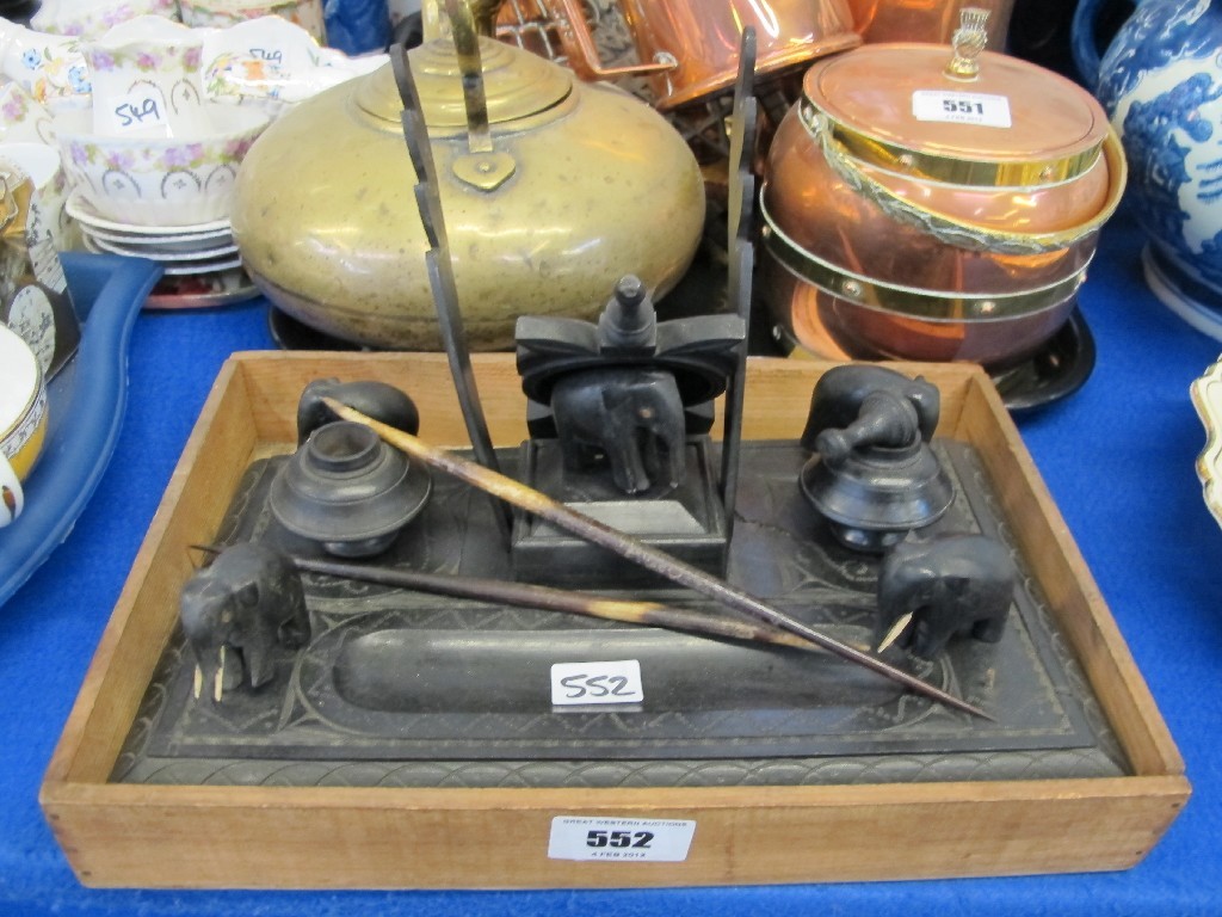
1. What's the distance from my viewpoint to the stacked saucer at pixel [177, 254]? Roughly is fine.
75 cm
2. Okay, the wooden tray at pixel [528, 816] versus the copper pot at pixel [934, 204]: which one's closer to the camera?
The wooden tray
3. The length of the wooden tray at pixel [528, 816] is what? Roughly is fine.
40 cm
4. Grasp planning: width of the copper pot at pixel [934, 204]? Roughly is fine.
18 cm
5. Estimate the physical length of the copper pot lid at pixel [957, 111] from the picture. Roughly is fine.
14 cm
